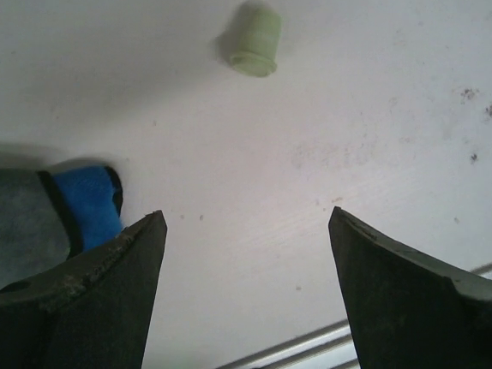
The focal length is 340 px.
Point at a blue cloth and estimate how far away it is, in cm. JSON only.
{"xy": [87, 202], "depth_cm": 26.2}
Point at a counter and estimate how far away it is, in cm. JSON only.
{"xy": [361, 112], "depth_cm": 28.1}
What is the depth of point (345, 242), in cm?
12.3
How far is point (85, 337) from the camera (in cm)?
7.4
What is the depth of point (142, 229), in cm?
11.9
